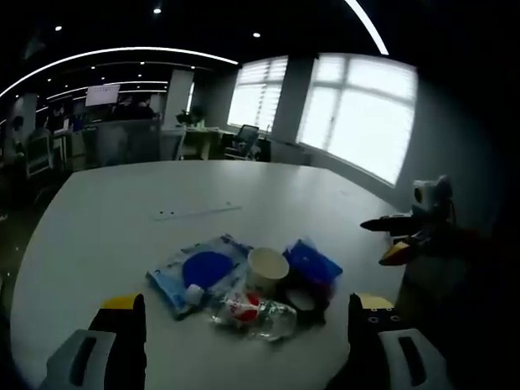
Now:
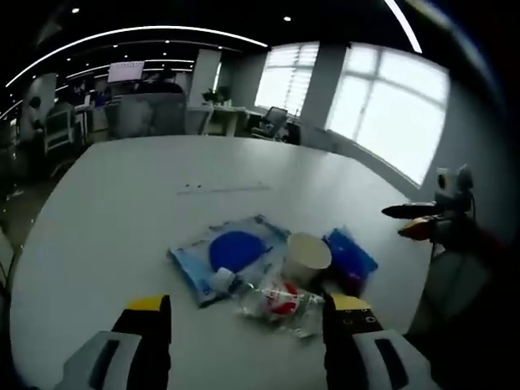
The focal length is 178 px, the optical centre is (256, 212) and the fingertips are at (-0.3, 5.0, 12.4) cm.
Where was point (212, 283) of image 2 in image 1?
[185, 298]
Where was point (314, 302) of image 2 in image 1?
[276, 308]
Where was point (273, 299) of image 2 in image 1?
[236, 307]
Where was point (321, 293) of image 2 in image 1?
[284, 300]
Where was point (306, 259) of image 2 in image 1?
[264, 271]
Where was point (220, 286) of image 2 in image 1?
[192, 300]
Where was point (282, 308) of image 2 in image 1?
[245, 315]
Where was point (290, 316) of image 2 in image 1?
[255, 322]
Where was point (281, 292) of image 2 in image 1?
[243, 301]
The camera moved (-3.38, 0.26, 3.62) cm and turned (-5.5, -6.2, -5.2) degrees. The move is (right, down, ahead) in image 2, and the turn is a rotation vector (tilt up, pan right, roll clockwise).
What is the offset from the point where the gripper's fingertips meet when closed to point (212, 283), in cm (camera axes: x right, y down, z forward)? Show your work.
In image 1: (185, 298)
Lens distortion: too large to triangulate
Depth by eye ≈ 23.3 cm
Right of the camera ≈ -6.2 cm
Down from the camera ≈ 10.0 cm
From the fingertips = (right, down, depth) − fingertips = (-6.2, 10.0, 23.3) − (-0.3, 5.0, 12.4) = (-5.9, 5.0, 10.9) cm
Is that point where the fingertips would close? no
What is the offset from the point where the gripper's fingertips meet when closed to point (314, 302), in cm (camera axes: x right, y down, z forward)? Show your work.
In image 1: (276, 308)
Lens distortion: too large to triangulate
Depth by eye ≈ 21.3 cm
Right of the camera ≈ 8.0 cm
Down from the camera ≈ 12.3 cm
From the fingertips = (right, down, depth) − fingertips = (8.0, 12.3, 21.3) − (-0.3, 5.0, 12.4) = (8.3, 7.3, 8.9) cm
Is that point where the fingertips would close? no
